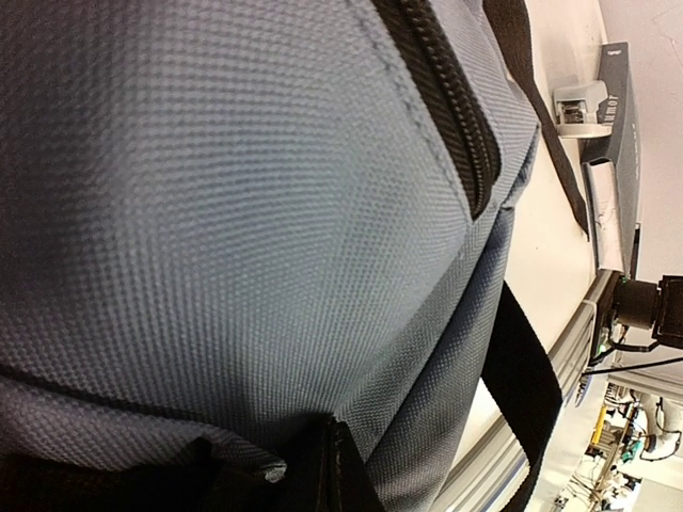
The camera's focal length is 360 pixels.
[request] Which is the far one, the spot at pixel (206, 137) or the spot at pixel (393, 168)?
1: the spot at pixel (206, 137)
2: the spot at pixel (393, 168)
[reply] 2
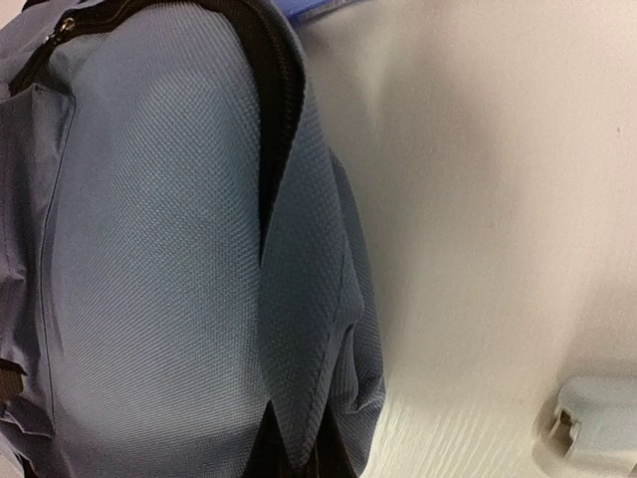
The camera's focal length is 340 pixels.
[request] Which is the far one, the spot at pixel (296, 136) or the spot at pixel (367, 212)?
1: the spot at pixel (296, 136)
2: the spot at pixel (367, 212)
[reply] 2
